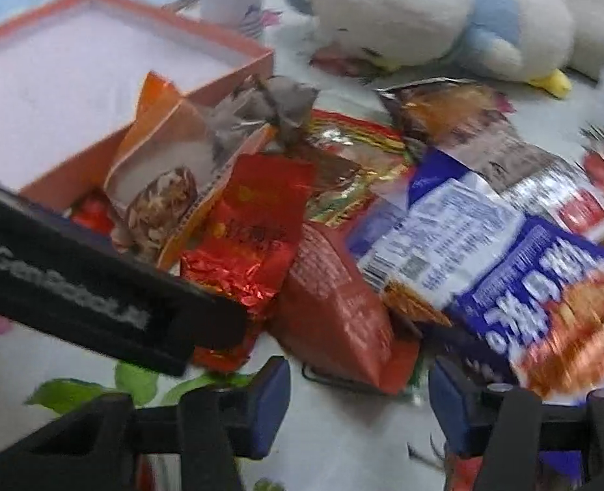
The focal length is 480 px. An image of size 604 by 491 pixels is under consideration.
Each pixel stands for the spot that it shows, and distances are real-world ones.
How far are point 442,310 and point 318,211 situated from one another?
0.314ft

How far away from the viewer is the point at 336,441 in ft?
0.65

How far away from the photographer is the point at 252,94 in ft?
0.97

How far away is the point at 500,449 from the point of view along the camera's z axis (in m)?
0.07

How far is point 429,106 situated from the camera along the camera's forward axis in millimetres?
326

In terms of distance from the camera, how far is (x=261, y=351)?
0.749 feet

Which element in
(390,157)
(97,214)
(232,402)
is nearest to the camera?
(232,402)

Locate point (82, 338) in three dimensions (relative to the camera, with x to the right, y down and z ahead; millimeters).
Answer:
(-48, 20, 97)

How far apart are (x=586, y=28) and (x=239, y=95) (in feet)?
1.16

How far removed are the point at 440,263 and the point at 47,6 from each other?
0.53 m

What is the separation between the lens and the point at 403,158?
1.077 feet

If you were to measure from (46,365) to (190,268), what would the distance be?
0.301ft

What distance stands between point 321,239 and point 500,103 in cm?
25.8

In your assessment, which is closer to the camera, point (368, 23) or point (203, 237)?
point (203, 237)

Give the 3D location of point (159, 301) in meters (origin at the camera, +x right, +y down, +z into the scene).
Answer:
(-0.035, 0.013, 0.113)

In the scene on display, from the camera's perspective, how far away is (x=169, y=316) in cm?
11.5

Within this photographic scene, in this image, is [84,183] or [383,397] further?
[84,183]

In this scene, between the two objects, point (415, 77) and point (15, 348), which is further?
point (415, 77)

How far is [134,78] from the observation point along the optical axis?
394 mm

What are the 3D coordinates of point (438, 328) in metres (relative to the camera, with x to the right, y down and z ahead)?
(0.063, 0.038, 0.214)

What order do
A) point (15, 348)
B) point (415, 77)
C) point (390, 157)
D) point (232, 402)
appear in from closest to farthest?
point (232, 402)
point (15, 348)
point (390, 157)
point (415, 77)

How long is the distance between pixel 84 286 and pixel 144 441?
0.04 m

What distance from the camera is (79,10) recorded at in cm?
49.6
